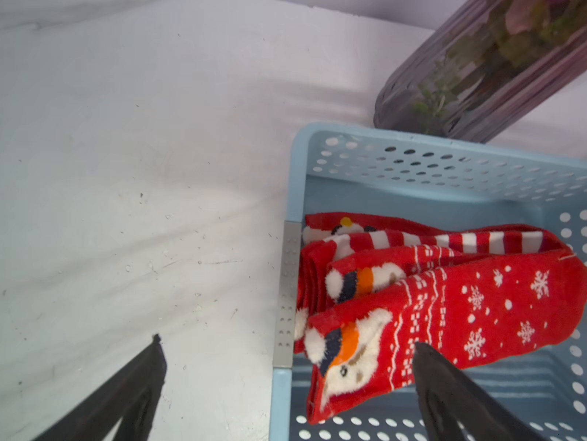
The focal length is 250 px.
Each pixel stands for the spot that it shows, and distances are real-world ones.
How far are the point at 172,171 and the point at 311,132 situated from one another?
14.4 cm

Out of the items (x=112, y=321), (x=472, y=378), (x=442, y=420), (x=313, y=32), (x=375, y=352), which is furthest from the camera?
(x=313, y=32)

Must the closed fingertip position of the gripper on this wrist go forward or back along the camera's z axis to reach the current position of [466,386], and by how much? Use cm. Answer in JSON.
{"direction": "back", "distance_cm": 2.1}

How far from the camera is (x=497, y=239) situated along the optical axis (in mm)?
215

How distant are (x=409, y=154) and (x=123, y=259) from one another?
254mm

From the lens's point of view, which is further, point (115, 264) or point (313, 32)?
point (313, 32)

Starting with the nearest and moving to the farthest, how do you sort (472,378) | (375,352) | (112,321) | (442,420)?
(442,420), (375,352), (112,321), (472,378)

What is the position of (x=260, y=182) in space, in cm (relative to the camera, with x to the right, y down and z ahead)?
(-3.2, -3.5, 24.1)

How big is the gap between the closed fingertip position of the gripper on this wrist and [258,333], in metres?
0.137

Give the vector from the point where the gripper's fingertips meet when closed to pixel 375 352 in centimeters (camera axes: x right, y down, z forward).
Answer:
(5.2, 2.9, 6.3)

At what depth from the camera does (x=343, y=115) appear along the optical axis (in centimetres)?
26.2

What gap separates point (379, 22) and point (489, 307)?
29.7 cm

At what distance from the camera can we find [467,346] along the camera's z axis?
194 millimetres

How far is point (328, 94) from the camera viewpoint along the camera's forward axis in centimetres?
26.2

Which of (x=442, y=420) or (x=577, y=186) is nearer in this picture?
(x=442, y=420)

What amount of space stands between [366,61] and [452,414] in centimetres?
29.7

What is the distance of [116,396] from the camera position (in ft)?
0.218

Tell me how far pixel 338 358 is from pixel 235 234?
0.447 feet

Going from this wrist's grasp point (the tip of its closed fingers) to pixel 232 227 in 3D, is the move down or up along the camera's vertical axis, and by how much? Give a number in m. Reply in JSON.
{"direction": "up", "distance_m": 0.043}

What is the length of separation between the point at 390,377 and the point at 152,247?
214mm

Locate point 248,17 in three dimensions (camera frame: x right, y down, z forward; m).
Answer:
(-0.049, -0.206, 0.265)

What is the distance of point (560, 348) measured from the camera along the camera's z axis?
0.810ft

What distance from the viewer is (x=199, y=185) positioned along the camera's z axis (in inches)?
9.22

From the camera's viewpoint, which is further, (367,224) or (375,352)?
(367,224)

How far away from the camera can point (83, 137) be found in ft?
0.748

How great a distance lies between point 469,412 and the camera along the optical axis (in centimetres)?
7.2

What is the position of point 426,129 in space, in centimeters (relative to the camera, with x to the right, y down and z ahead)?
(10.8, -7.0, 20.0)
